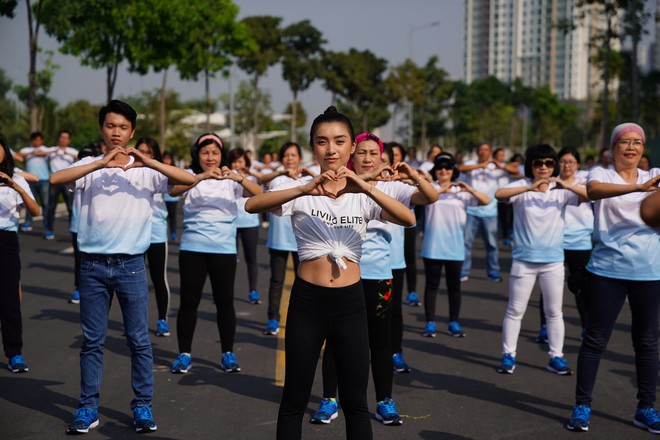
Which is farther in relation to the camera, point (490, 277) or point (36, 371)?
point (490, 277)

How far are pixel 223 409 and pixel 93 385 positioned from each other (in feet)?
3.30

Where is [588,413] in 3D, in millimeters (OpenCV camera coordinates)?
(1862, 1393, 5668)

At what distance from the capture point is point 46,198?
18.0 m

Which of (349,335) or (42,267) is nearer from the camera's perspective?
(349,335)

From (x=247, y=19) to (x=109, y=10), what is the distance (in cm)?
2688

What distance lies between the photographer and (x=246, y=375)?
22.7 ft

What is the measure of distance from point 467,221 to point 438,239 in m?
4.73

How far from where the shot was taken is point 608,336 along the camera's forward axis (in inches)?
226

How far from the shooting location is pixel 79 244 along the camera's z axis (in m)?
5.43

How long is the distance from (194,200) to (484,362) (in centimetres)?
317

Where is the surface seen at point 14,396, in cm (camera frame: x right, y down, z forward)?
(-249, 139, 620)

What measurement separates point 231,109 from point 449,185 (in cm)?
3341

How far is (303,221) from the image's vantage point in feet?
14.0

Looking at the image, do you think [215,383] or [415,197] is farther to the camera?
[215,383]

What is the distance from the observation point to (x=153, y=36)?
2877cm

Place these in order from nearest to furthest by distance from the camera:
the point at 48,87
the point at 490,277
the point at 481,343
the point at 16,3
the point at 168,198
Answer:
the point at 16,3 < the point at 481,343 < the point at 490,277 < the point at 168,198 < the point at 48,87

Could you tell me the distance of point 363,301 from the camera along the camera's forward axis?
171 inches

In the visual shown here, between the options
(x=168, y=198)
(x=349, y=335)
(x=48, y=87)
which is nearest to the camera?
(x=349, y=335)

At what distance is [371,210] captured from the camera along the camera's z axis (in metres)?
4.37

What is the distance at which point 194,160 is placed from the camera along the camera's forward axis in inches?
284

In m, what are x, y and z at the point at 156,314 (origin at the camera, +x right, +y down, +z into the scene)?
(-2.12, 1.16, 9.62)

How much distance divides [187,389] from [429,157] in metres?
14.3
